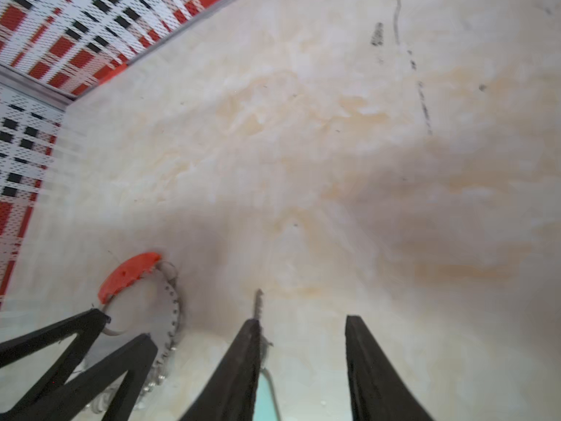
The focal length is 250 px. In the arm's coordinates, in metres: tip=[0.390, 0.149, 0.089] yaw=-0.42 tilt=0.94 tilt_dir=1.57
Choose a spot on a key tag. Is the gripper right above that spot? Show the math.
Key tag: at (265, 399)
Going straight down, the gripper lands at: (359, 321)
Error right in the image ≈ -0.073 m
Error up in the image ≈ -0.050 m
Image right, in the arm's axes = (cos(yaw), sin(yaw)) = (cos(-0.42), sin(-0.42)) = (0.913, -0.408)
Image up, in the arm's axes = (-sin(yaw), cos(yaw)) = (0.408, 0.913)
Move = error right × image right + error up × image up = -0.073 × (0.913, -0.408) + (-0.050) × (0.408, 0.913) = (-0.087, -0.016) m
Goal = tip + move = (0.390, 0.149) + (-0.087, -0.016) = (0.303, 0.133) m
Distance to move = √((-0.087)² + (-0.016)²) = 0.088 m
Lined up (within 0.02 m)? 0.088 ≥ 0.02, so no
